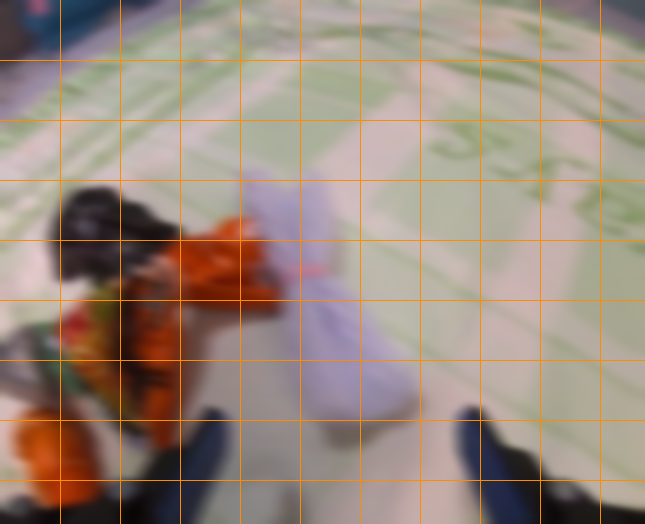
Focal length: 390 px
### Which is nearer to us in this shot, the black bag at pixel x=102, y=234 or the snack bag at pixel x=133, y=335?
snack bag

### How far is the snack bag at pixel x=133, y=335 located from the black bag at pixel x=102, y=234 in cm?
11.3

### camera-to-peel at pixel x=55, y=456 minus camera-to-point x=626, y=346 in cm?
-2.8

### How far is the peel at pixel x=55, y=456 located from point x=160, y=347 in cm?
7.9

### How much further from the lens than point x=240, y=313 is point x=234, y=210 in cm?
5.7

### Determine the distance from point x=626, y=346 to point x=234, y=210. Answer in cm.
26.4

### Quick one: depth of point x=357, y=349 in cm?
16.5

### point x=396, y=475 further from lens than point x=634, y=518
Yes.

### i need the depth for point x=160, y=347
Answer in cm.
16.7

